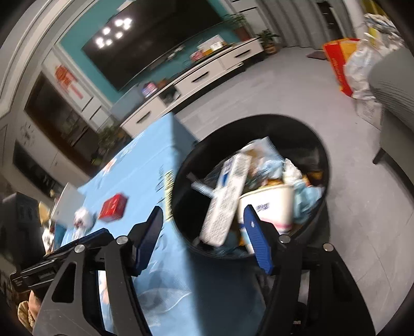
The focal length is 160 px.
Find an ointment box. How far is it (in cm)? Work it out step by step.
Position in the image: (226, 200)
Edge pixels: (213, 195), (238, 203)
Size in pixels = sqrt((238 - 213)**2 + (203 - 195)**2) = 26 px
Actual size ~ 3.7 cm
Distance = focal length * actual size / size in pixels = 160 * 3.7 / 26 = 22.8 cm
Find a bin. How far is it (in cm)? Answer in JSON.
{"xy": [324, 160], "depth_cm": 14.3}
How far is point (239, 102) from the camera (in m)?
1.220
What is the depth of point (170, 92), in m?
1.726
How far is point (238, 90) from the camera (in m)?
1.393
